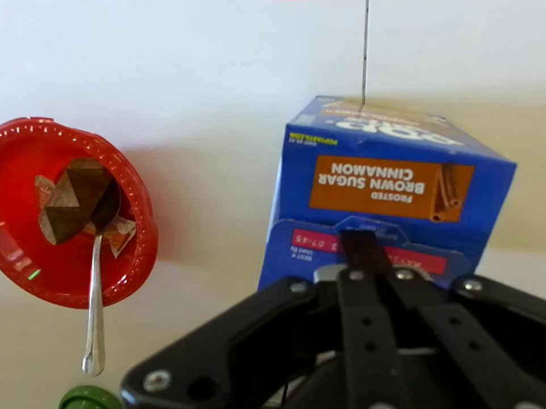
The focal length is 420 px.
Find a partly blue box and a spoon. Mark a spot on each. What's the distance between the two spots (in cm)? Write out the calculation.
Partly blue box: at (386, 172), depth ≈ 15.8 cm
Spoon: at (106, 212), depth ≈ 33.9 cm
Offset in the image plane ≈ 18.4 cm
Depth offset = 33.9 - 15.8 = 18.1 cm
Straight-line distance = √(offset in the image plane² + depth offset²) = √(18.4² + 18.1²) = 25.8 cm
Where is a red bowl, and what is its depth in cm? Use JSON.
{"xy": [29, 148], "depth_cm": 31.4}
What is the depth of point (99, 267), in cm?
32.6
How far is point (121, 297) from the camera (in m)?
0.32
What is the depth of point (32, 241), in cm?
34.2
